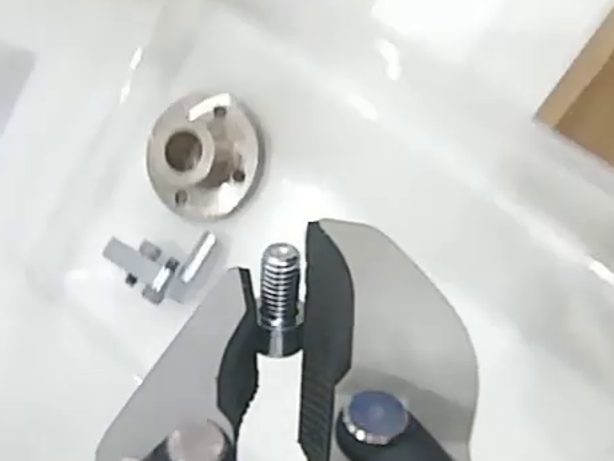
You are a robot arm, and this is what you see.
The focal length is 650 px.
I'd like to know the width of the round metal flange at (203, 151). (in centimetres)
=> 5.2 cm.
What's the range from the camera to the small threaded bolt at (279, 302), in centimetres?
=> 11.6 cm.
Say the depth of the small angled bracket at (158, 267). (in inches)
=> 11.3 in.
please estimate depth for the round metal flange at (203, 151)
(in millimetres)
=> 269 mm.
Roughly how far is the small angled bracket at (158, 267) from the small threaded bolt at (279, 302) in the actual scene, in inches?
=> 7.1 in.
